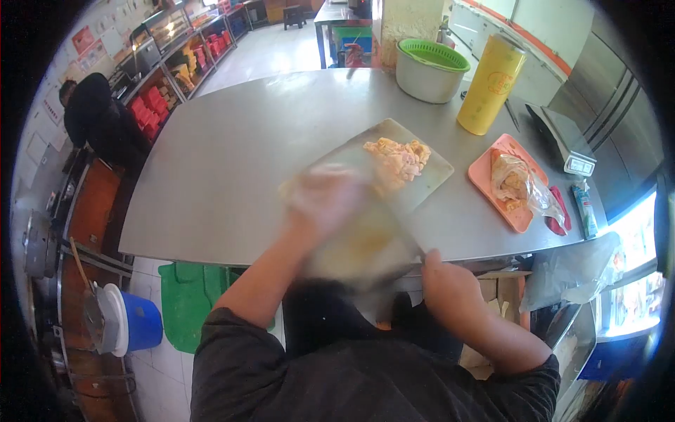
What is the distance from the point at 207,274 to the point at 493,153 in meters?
0.989

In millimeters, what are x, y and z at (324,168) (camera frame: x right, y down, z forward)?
(-36, -116, 455)

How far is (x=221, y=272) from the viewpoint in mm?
670

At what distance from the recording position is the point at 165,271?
2.128 ft

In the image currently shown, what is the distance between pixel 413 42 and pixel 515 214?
0.594 meters

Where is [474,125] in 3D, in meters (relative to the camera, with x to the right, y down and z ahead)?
(0.374, -0.271, 0.480)

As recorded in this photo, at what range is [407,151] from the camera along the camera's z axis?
44.7 cm

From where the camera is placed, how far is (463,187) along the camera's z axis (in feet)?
1.487

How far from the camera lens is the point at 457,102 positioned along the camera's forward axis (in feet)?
1.841

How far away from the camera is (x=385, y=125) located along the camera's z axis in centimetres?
51.4

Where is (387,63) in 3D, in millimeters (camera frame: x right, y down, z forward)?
(164, -569, 608)

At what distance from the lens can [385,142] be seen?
0.464 m

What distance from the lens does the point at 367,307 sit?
3.581 feet

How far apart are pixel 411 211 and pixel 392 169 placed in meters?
0.096

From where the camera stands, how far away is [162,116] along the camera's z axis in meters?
1.781

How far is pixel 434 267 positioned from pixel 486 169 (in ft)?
1.113
